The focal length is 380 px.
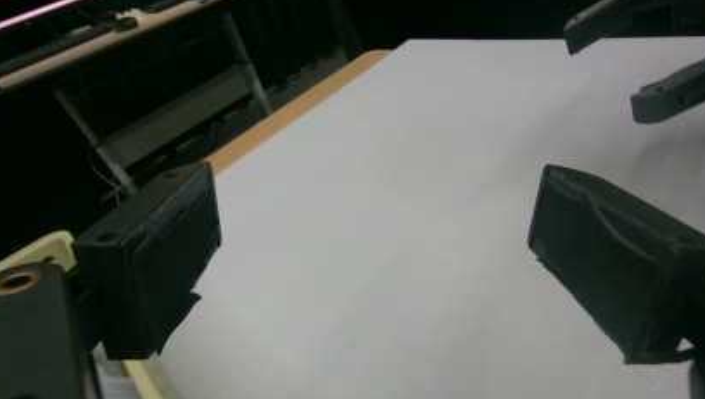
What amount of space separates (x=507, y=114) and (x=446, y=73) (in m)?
0.153

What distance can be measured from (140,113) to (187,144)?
43.8cm

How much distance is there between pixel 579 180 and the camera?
81 mm

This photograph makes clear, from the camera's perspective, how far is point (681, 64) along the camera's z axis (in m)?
0.396

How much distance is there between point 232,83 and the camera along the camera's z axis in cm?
184.7

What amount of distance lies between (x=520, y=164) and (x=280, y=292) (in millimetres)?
235

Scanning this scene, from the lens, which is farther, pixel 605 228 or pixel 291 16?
pixel 291 16

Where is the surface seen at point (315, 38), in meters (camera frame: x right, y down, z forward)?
(-0.250, -1.079, 2.503)

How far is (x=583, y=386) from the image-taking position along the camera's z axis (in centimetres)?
19.2

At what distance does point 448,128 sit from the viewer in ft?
1.355

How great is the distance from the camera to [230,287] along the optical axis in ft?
1.011

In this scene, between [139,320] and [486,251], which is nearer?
[139,320]

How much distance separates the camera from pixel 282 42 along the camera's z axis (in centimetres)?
233.9

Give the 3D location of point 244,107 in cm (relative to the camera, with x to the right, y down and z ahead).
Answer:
(-65.0, -55.1, 224.3)

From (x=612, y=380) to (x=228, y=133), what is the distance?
7.039 feet

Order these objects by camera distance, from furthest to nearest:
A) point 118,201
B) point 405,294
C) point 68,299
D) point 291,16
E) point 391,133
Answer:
point 291,16
point 118,201
point 391,133
point 405,294
point 68,299

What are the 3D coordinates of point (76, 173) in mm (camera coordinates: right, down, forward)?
(-1132, -107, 1517)

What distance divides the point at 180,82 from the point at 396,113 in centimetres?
159.2

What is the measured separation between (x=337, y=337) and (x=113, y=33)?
53.16 inches

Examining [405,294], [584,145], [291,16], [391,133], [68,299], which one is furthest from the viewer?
[291,16]

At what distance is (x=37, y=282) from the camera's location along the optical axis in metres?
0.061

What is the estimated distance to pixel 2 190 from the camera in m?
1.408
